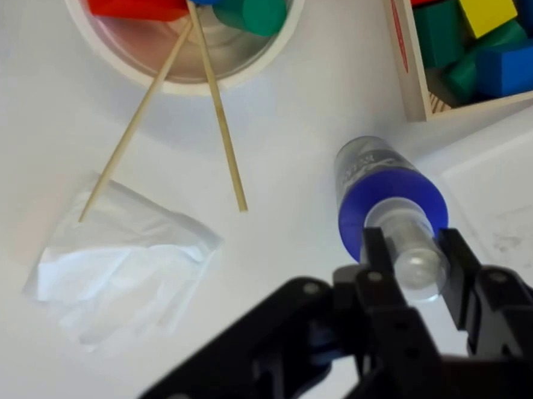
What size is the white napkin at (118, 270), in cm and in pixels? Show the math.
Real size ≈ 13.5 cm
Endpoints: (80, 342), (155, 204)
Size in pixels = √((155 − 80)² + (342 − 204)²) = 157 px
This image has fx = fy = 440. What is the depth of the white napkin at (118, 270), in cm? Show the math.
Distance from the camera = focal length × real size / size in pixels = 440 × 13.5 / 157 = 37.8 cm
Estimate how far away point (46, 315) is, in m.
0.367
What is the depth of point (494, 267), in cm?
13.2
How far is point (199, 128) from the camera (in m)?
0.345
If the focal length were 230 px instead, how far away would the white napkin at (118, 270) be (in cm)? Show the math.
Distance from the camera = focal length × real size / size in pixels = 230 × 13.5 / 157 = 19.8 cm
